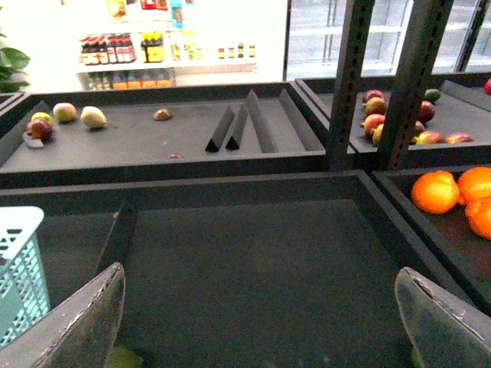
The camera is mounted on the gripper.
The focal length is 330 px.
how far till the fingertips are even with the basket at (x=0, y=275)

Around 0.210 meters

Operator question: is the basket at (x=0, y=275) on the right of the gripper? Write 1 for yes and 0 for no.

0

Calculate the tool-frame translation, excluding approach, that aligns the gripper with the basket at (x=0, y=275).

Left by 0.278 meters, down by 0.192 meters

